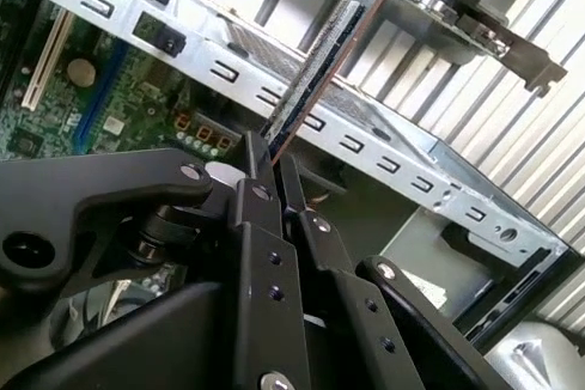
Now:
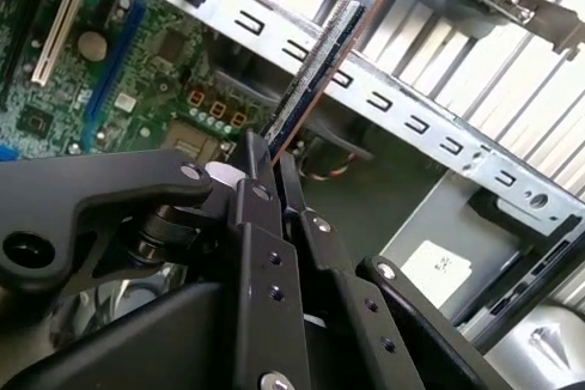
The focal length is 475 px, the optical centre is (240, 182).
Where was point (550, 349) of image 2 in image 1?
[532, 365]
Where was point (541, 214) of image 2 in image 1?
[511, 247]
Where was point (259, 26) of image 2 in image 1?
[233, 75]
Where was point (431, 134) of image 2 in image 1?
[402, 174]
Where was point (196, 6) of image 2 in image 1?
[173, 56]
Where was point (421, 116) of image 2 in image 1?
[392, 157]
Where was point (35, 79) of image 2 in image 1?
[25, 104]
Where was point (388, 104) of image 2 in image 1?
[359, 146]
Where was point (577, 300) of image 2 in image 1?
[559, 316]
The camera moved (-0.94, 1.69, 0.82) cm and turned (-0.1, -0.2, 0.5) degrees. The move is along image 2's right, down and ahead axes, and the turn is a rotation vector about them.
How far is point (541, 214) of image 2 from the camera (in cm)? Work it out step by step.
Same point in image 1: (511, 247)
Lens distortion: small
Corrected for the turn = (511, 247) rotated by (0.1, 0.2, -0.5) degrees = (514, 244)
Shift in y = 244 - 214 = 30 px
Pixels from centre = 244 - 182 = 62 px
Depth = (focal length * move down - pixels from centre * move ahead) / shift = (475 * 1.69 - 62 * 0.82) / 30 = (802.75 - 50.84) / 30 = 751.91 / 30 = 25.1 cm
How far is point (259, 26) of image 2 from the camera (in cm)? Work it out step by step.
Same point in image 1: (233, 75)
Lens distortion: small
Corrected for the turn = (233, 75) rotated by (0.1, 0.2, -0.5) degrees = (234, 74)
Shift in y = 74 - 26 = 48 px
Pixels from centre = 74 - 182 = -108 px
Depth = (focal length * move down - pixels from centre * move ahead) / shift = (475 * 1.69 - (-108) * 0.82) / 48 = (802.75 - (-88.56)) / 48 = 891.31 / 48 = 18.6 cm
